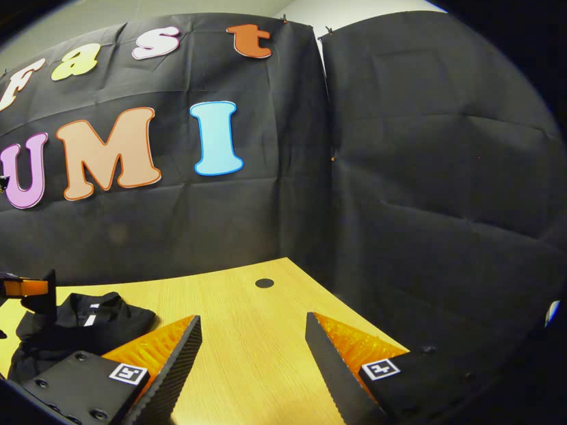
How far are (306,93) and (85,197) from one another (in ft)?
2.931

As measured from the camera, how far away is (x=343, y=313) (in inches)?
18.25

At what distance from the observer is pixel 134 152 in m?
0.572

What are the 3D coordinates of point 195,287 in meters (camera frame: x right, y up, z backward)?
(-0.256, -0.251, -0.601)

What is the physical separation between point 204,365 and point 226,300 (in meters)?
0.253

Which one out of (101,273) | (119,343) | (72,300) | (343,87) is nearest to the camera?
(119,343)

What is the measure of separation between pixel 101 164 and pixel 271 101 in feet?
2.037

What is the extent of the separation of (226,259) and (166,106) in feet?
2.084

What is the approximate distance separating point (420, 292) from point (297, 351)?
497 millimetres

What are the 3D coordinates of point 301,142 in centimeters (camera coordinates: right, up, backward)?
(7.6, 29.4, -79.8)

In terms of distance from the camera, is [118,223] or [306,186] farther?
[306,186]

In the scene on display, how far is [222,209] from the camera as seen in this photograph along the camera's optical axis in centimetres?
72.8

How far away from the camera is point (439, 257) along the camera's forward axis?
1.781ft

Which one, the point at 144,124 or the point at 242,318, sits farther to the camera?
the point at 144,124

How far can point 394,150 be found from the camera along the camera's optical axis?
0.639m

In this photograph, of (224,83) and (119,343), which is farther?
(224,83)

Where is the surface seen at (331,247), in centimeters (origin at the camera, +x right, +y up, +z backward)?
(21.3, -16.7, -96.1)

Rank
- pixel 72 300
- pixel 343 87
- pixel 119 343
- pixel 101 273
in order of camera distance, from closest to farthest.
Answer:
pixel 119 343 → pixel 72 300 → pixel 101 273 → pixel 343 87

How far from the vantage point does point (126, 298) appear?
49.0cm

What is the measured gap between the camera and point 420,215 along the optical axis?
1.962ft

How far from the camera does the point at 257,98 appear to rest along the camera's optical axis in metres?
0.707

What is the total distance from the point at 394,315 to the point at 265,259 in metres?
0.561

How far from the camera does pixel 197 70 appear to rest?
0.599 metres
